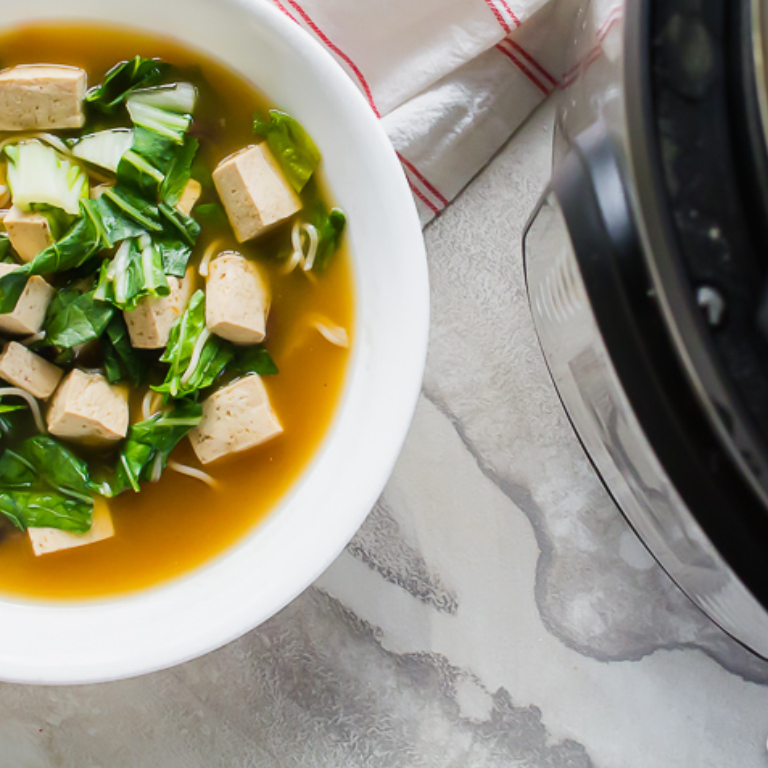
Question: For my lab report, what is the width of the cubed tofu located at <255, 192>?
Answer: Best guess: 25 mm.

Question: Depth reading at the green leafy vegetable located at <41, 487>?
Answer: Estimated at 361 mm.

